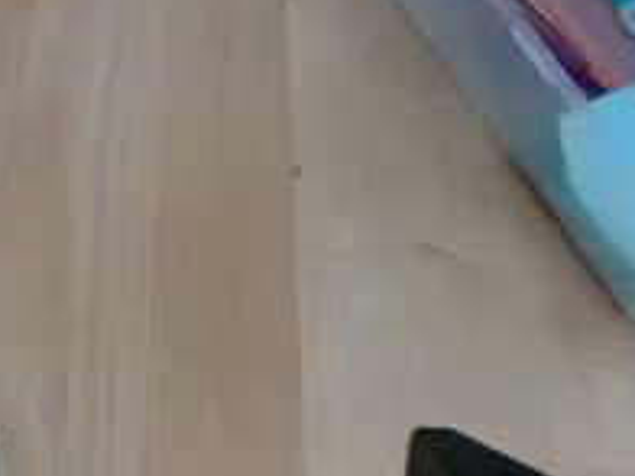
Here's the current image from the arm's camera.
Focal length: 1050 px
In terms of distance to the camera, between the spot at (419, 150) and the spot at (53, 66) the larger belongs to the spot at (419, 150).
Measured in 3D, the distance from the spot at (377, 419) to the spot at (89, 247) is 9.4 cm.
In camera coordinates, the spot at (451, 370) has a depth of 33.1 cm.
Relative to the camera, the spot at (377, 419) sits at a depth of 30.0 cm.
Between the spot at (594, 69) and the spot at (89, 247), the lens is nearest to the spot at (89, 247).
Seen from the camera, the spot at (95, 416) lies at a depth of 24.1 cm.
